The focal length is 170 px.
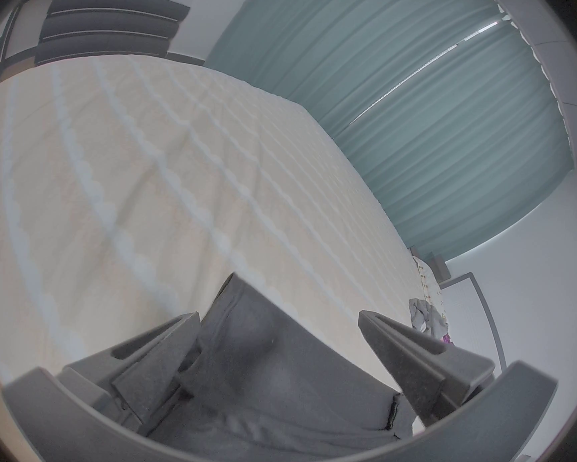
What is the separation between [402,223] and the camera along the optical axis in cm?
153.3

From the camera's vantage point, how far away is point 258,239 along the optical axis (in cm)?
21.0

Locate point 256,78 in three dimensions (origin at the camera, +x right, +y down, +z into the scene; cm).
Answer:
(-29.4, -149.2, 132.9)

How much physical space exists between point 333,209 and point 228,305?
1.163 ft

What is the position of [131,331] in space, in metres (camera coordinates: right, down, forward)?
(-0.108, 0.070, 0.081)

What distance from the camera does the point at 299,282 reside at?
224 mm

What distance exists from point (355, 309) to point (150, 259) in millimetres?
317

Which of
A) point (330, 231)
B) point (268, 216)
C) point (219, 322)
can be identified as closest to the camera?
point (219, 322)

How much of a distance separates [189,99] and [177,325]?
358 mm

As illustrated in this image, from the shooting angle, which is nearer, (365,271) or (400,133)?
(365,271)

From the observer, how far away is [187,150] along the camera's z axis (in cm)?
18.9

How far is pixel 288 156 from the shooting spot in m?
0.40

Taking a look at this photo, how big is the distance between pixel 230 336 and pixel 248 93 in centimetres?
63.3

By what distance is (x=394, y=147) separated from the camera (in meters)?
1.24

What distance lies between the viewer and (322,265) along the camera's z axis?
281mm

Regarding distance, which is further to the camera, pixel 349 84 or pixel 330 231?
pixel 349 84

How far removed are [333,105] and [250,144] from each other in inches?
54.22

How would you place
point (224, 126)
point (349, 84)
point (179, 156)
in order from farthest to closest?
point (349, 84)
point (224, 126)
point (179, 156)

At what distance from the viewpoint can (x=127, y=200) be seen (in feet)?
0.37

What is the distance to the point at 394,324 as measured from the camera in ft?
0.23

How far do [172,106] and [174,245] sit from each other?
240 mm

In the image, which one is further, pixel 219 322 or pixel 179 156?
pixel 179 156

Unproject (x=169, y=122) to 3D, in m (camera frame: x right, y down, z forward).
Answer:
(-0.166, -0.153, 0.186)
